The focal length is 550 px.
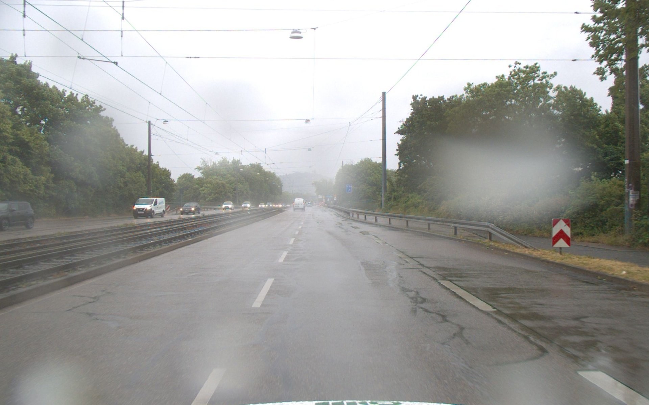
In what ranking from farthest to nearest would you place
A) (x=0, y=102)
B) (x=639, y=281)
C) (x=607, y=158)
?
(x=0, y=102), (x=607, y=158), (x=639, y=281)

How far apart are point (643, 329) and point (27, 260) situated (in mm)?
13915

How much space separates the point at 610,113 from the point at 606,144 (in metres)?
1.73

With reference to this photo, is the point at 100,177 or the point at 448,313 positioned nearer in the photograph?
the point at 448,313

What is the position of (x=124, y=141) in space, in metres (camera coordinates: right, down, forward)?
(-28.30, -7.55, 75.37)

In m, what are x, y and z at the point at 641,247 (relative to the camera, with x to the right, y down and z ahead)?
(9.92, 1.48, 17.38)

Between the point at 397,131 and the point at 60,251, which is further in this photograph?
the point at 397,131

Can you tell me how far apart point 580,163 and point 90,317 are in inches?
1073

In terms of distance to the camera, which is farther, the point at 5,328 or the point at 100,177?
the point at 100,177

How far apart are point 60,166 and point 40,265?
4515 centimetres

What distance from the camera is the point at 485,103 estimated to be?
33.6 metres

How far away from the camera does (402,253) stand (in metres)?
16.6

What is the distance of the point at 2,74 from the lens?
49621mm

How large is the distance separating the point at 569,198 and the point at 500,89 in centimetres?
1257

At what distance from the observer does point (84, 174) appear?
52887mm

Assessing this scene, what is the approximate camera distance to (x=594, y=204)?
20896 millimetres

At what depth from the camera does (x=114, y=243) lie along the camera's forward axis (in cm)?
1839

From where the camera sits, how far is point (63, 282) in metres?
9.32

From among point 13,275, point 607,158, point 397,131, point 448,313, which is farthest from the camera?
point 397,131

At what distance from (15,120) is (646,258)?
49.6m

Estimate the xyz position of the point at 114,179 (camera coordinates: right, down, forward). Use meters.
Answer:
(-23.10, -1.98, 58.40)

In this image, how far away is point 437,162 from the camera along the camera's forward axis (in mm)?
47887

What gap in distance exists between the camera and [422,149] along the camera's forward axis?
47550 millimetres
